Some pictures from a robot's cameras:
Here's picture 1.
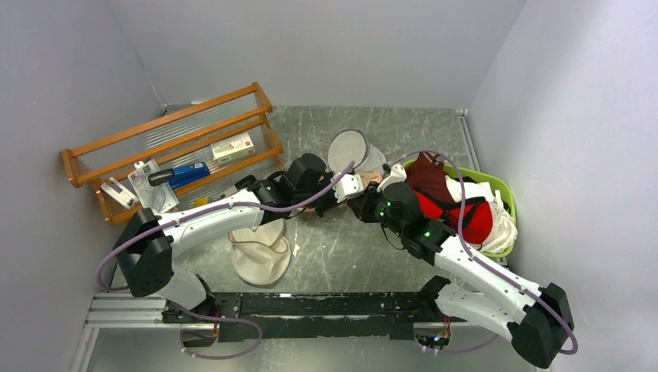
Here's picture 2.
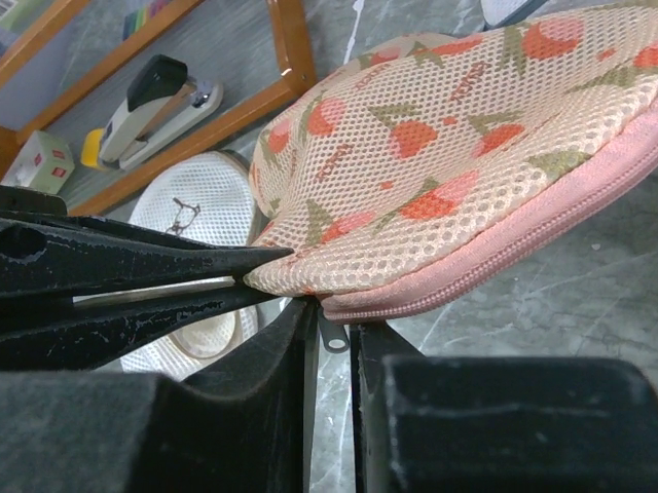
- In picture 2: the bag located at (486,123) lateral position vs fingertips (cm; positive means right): +5.3
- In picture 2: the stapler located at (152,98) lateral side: left
